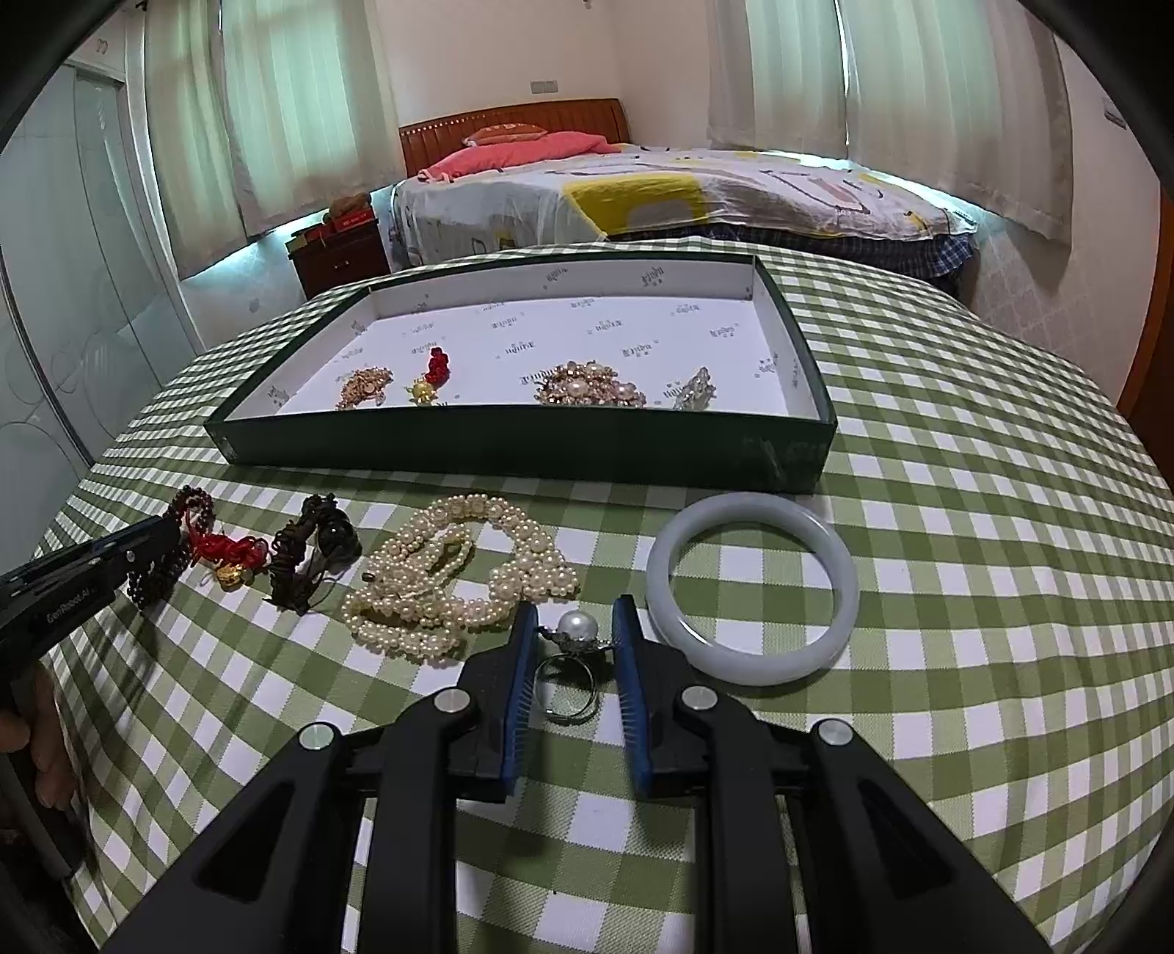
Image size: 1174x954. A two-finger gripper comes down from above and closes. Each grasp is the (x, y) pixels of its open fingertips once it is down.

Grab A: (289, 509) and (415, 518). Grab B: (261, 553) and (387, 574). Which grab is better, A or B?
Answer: B

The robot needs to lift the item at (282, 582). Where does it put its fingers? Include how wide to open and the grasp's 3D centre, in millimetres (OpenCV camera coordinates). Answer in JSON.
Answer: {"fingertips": [[261, 548], [392, 575]], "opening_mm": 79, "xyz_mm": [-102, 22, 159]}

